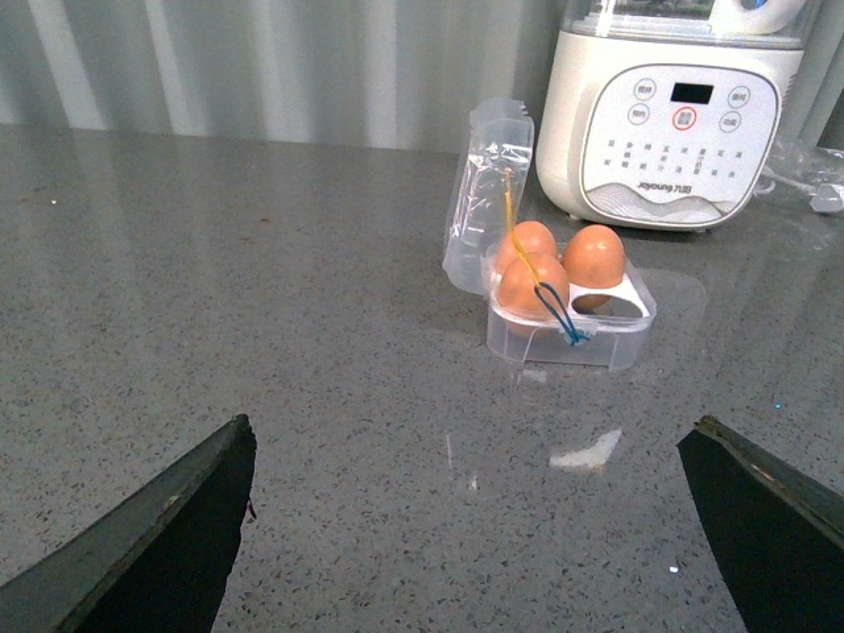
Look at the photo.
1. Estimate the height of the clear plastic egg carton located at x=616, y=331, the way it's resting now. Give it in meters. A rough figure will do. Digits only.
0.04
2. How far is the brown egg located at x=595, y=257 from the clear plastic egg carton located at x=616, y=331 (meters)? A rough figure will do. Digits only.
0.06
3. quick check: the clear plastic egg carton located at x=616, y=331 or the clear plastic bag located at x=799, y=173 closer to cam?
clear plastic egg carton
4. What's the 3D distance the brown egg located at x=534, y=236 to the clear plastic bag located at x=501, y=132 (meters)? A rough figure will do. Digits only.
0.09
